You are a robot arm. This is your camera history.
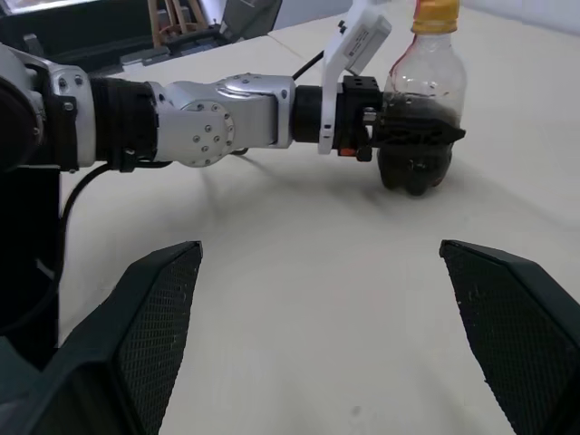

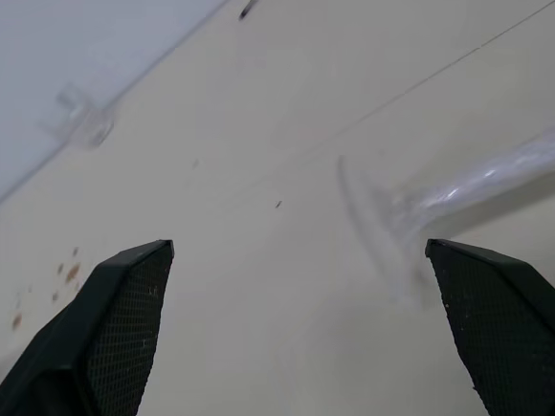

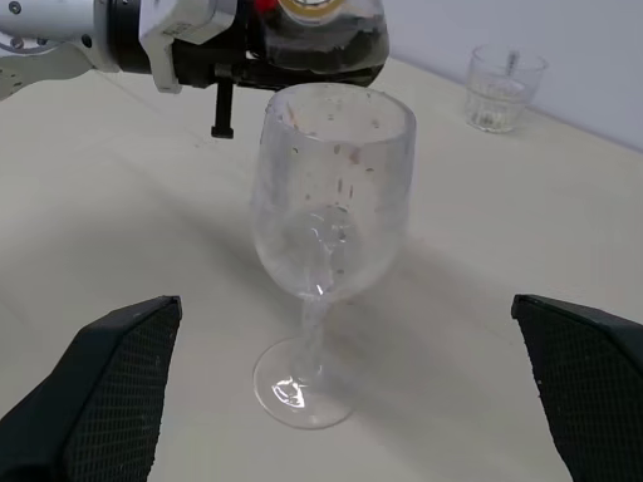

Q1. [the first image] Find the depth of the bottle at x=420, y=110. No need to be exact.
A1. 28cm

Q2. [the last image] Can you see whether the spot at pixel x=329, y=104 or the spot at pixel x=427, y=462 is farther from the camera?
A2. the spot at pixel x=427, y=462

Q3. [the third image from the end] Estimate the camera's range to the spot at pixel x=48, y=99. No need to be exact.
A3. 23cm

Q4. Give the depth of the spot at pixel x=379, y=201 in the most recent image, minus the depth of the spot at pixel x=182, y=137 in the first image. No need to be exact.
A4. -8cm

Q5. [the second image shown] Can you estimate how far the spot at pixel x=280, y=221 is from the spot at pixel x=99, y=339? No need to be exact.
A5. 19cm

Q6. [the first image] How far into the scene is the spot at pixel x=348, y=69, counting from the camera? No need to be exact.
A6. 28cm

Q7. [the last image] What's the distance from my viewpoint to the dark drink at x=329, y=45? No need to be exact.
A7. 24cm

